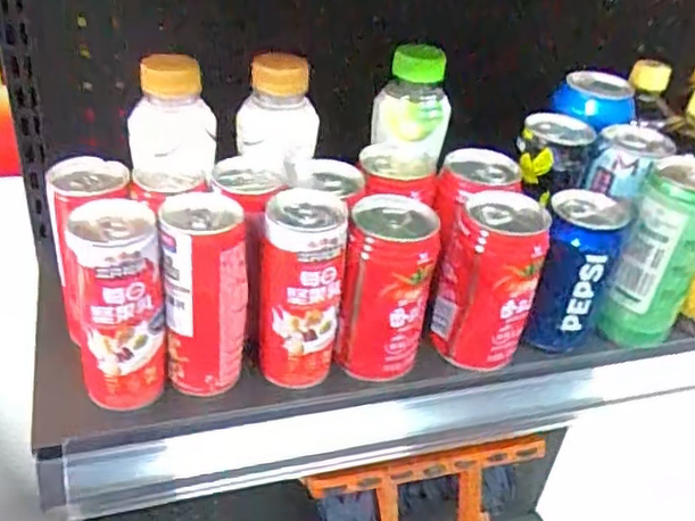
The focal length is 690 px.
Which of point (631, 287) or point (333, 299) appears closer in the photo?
point (333, 299)

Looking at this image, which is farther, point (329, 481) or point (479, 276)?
point (329, 481)

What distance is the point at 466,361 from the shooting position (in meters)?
0.528

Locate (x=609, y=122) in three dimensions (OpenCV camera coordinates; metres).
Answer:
(0.212, -0.112, 0.572)

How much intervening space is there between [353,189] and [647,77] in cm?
29.7

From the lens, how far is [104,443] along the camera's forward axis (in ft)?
1.419

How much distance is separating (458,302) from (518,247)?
0.065m

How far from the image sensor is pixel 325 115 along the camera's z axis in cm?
56.0

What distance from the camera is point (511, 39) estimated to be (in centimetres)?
63.8

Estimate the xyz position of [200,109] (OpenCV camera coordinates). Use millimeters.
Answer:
(-103, -106, 481)

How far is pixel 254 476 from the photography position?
0.453 metres

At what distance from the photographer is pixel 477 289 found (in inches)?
19.19

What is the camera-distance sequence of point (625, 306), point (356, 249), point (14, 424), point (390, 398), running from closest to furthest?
point (356, 249), point (390, 398), point (625, 306), point (14, 424)

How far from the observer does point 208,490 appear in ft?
1.459

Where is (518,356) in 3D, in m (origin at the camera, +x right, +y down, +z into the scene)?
(0.134, 0.075, 0.550)

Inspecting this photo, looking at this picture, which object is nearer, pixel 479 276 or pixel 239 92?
pixel 479 276

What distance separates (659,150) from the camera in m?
0.541

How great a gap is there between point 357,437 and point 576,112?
1.048 feet

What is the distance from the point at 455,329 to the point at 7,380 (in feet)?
1.689

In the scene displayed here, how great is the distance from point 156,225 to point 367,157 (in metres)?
0.204

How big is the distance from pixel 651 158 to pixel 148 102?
369 mm

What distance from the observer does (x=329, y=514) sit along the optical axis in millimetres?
854

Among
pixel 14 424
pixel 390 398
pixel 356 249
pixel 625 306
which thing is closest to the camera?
pixel 356 249
